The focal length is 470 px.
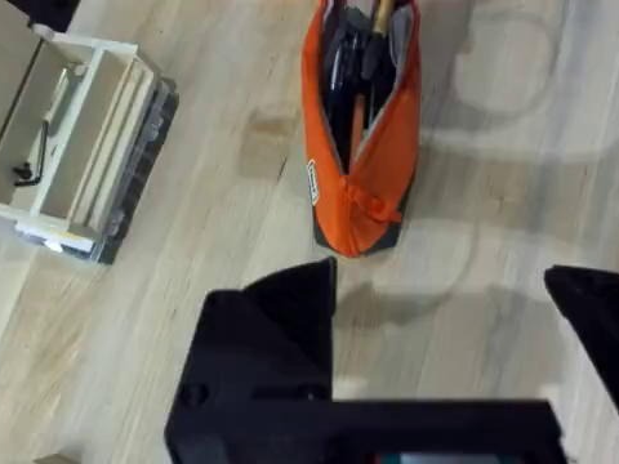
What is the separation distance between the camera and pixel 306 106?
1.272 feet

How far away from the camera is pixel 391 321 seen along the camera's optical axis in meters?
0.416

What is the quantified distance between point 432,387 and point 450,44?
332mm

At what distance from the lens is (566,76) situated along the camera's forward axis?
43.4 cm

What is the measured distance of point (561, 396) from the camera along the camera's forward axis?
0.372 m

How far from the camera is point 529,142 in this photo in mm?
427

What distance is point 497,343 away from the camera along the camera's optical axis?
1.287 feet

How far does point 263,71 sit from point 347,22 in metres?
0.108

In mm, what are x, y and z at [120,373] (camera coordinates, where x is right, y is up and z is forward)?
(-181, -136, 460)

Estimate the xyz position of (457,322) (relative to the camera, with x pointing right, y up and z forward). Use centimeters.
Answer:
(12.9, -8.0, 40.3)

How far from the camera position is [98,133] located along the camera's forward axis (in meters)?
0.464

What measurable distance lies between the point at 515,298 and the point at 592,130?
171mm

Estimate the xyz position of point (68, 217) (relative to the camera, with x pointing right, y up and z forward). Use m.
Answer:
(-0.221, 0.014, 0.447)

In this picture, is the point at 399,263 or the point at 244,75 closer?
the point at 399,263

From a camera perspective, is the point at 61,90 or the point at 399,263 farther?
the point at 61,90

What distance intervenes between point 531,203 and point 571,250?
53 millimetres

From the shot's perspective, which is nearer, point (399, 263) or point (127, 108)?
point (399, 263)

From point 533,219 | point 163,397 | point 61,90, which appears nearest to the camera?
point 533,219

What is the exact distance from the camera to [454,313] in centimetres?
40.6

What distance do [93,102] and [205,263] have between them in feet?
0.603

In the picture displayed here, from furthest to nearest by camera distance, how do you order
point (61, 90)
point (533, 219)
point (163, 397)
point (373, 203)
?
1. point (61, 90)
2. point (163, 397)
3. point (533, 219)
4. point (373, 203)

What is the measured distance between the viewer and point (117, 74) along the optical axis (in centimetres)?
47.0

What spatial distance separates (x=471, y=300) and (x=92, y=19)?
1.753 feet
